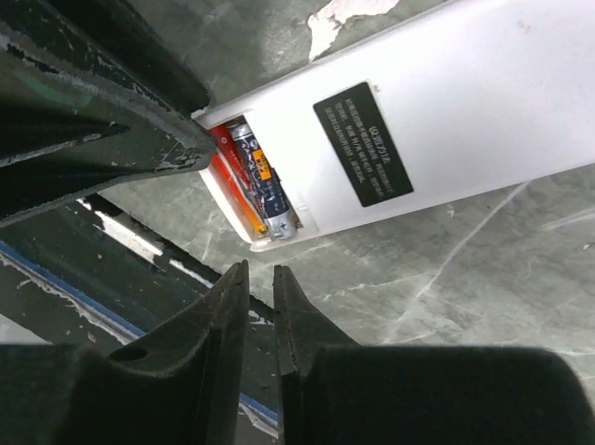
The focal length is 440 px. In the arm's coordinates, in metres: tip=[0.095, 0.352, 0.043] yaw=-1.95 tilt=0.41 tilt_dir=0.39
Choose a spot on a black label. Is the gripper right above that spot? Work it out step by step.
Black label: pixel (348, 113)
Spot straight below the gripper: (276, 241)
Error right in the image ~ 0.024 m
Error up in the image ~ 0.053 m
Image right, in the arm's axes = (cos(yaw), sin(yaw)) = (cos(-1.95), sin(-1.95)) = (-0.370, -0.929)
Image up, in the arm's axes = (-sin(yaw), cos(yaw)) = (0.929, -0.370)
Move = error right * image right + error up * image up = 0.024 * (-0.370, -0.929) + 0.053 * (0.929, -0.370) = (0.040, -0.042) m
Target = tip + move = (0.095, 0.352) + (0.040, -0.042) = (0.135, 0.310) m
Distance to move = sqrt(0.040**2 + (-0.042)**2) = 0.058 m
Lined up (within 0.02 m)? 0.058 >= 0.02, so no
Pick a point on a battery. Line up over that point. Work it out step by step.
Battery: pixel (267, 191)
Spot straight below the gripper: (276, 241)
Error right in the image ~ -0.002 m
Error up in the image ~ 0.023 m
Image right, in the arm's axes = (cos(yaw), sin(yaw)) = (cos(-1.95), sin(-1.95)) = (-0.370, -0.929)
Image up, in the arm's axes = (-sin(yaw), cos(yaw)) = (0.929, -0.370)
Move = error right * image right + error up * image up = -0.002 * (-0.370, -0.929) + 0.023 * (0.929, -0.370) = (0.022, -0.007) m
Target = tip + move = (0.095, 0.352) + (0.022, -0.007) = (0.117, 0.345) m
Distance to move = sqrt(0.022**2 + (-0.007)**2) = 0.023 m
Lined up already (within 0.02 m)? 0.023 >= 0.02, so no
